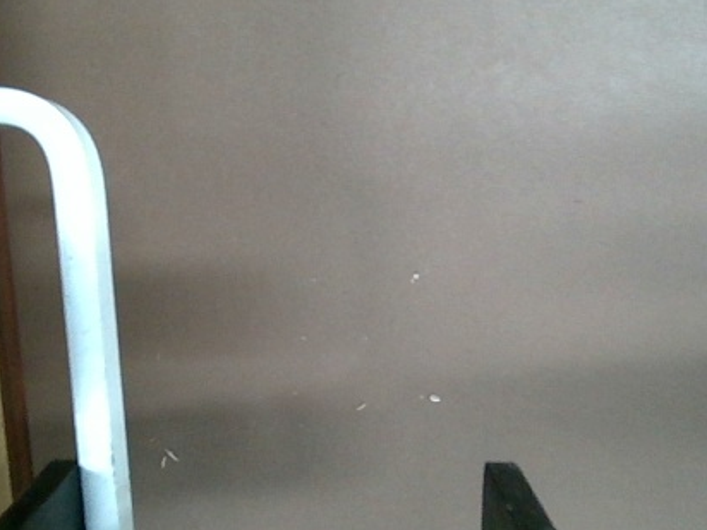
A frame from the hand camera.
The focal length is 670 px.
the surface at x=652, y=198 / the surface at x=261, y=16 distance: 184 millimetres.
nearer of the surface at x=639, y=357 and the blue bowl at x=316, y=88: Not in the image.
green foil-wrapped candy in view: No.
